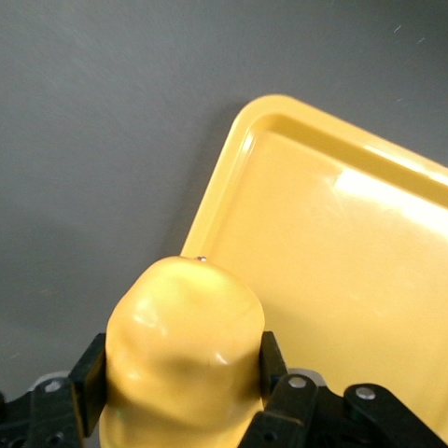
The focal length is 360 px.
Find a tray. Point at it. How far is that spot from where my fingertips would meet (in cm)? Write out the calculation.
Where the fingertips would meet: at (186, 364), depth ~ 16.4 cm
Tray: at (369, 247), depth ~ 32.2 cm
Forward = object depth - fingertip depth = 32.2 - 16.4 = 15.8 cm
Right of the fingertips ~ 15.3 cm
Down from the fingertips ~ -4.5 cm
Straight-line distance = sqrt(forward**2 + right**2 + down**2) = sqrt(15.8**2 + 15.3**2 + (-4.5)**2) = 22.4 cm
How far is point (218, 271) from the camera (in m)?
0.165
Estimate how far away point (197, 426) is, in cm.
13.7
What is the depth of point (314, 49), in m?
0.305
